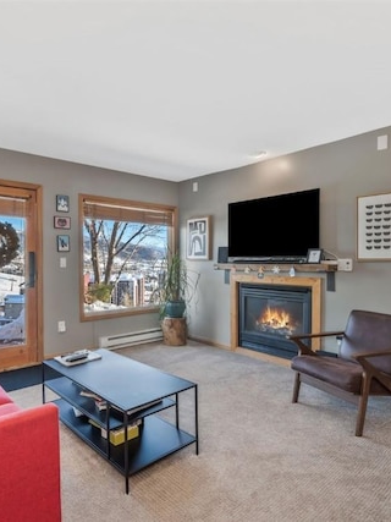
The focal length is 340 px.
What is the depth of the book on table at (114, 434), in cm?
211.5
